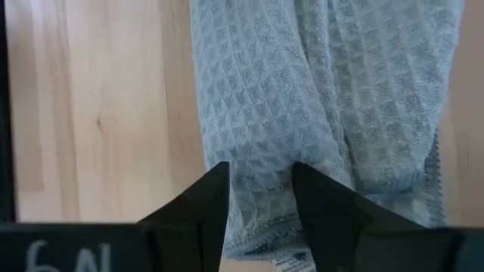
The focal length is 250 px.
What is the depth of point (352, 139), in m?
0.104
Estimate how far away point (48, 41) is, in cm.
20.4
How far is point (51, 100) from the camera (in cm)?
20.3
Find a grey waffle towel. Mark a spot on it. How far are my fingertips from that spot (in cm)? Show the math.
Where the fingertips would meet: at (267, 179), depth ≈ 10.9 cm
Grey waffle towel: at (321, 71), depth ≈ 10.7 cm
Forward = object depth - fingertip depth = 10.7 - 10.9 = -0.2 cm
Right of the fingertips ≈ 2.3 cm
Down from the fingertips ≈ -4.7 cm
Straight-line distance = √(forward² + right² + down²) = √((-0.2)² + 2.3² + (-4.7)²) = 5.2 cm
